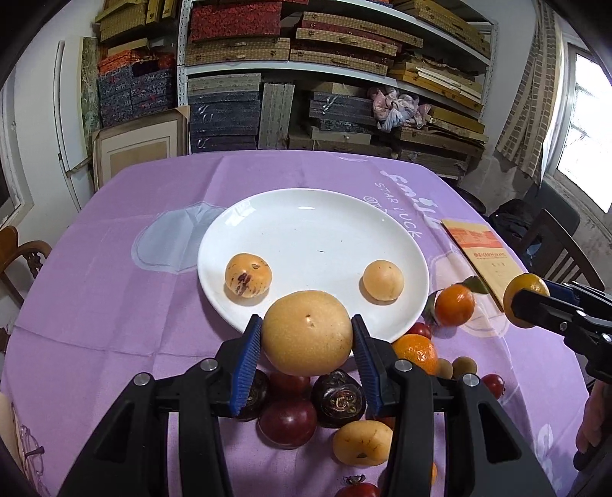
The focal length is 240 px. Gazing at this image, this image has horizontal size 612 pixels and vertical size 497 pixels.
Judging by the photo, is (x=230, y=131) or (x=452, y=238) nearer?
(x=452, y=238)

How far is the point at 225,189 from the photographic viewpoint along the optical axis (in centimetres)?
40.4

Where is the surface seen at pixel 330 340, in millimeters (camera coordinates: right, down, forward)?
(10, 34, 97)

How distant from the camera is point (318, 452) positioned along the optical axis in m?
0.137

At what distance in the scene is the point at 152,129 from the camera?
889 millimetres

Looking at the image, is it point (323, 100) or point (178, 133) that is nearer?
point (178, 133)

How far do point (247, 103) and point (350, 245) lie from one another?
3.730 ft

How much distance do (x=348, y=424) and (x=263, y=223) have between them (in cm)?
25.8

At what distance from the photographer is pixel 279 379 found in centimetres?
16.0

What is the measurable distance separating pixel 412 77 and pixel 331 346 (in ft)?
4.711

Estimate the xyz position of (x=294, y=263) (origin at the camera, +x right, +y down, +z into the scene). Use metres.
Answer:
(-0.014, 0.003, 0.275)

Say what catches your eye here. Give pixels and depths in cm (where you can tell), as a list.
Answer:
- leaf (474, 285): 28.4 cm
- white plate (306, 214): 33.8 cm
- bench (24, 250)

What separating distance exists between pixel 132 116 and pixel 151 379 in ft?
5.094

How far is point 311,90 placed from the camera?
1.067 metres

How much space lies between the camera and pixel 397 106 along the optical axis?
40.34 inches

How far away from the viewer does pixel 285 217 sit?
328 mm

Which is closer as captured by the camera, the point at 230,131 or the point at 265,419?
the point at 265,419

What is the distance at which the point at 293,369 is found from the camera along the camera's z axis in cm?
9.9
